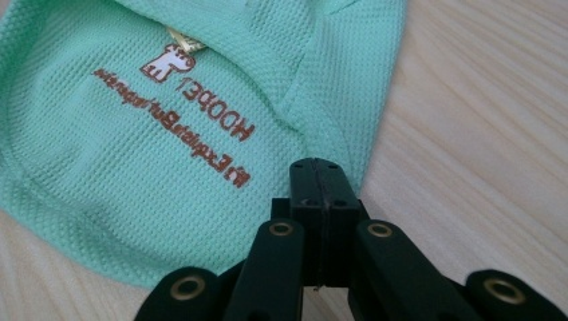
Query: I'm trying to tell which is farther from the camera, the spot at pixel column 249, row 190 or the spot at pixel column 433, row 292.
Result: the spot at pixel column 249, row 190
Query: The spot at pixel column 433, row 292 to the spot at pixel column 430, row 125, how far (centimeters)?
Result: 9.3 centimeters
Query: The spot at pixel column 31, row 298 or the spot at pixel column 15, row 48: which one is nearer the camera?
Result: the spot at pixel column 31, row 298
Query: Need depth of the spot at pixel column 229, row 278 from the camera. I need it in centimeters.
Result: 6.3 centimeters
